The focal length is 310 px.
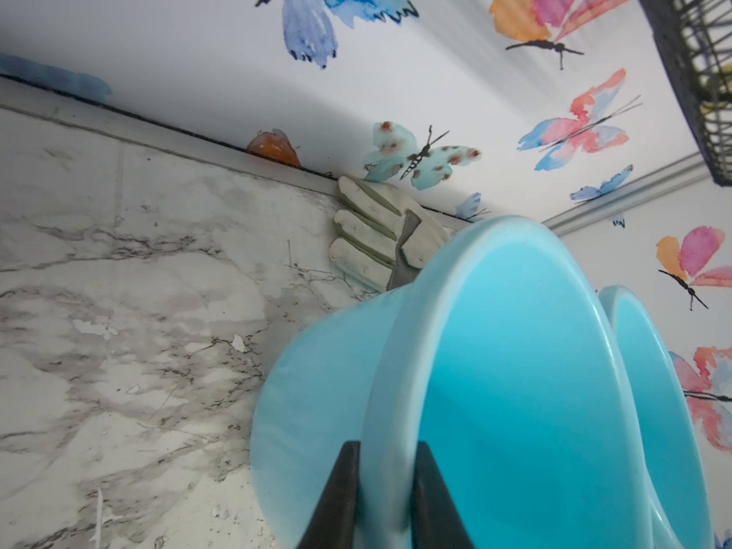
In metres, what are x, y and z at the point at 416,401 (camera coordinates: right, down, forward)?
(0.012, 0.028, 0.072)

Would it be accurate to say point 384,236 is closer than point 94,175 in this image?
No

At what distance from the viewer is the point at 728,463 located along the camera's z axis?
0.410 meters

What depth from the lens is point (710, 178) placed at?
0.429 metres

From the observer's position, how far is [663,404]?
30.7cm

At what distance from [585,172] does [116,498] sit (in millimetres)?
602

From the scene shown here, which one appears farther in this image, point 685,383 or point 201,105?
point 685,383

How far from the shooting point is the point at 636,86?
0.304m

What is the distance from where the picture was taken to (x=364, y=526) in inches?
2.62

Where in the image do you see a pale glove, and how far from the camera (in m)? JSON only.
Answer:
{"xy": [379, 233], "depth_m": 0.365}

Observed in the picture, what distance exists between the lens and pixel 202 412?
21.8 centimetres

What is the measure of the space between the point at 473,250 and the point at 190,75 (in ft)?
0.818

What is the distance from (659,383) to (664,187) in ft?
1.034

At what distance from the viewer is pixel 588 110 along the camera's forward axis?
328 mm

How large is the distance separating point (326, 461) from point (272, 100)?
0.260 meters

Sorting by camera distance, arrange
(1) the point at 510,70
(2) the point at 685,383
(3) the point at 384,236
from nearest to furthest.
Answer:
(1) the point at 510,70 < (3) the point at 384,236 < (2) the point at 685,383

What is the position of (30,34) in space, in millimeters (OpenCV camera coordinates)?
(-201, -135, 198)

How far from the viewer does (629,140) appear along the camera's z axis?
0.389 metres
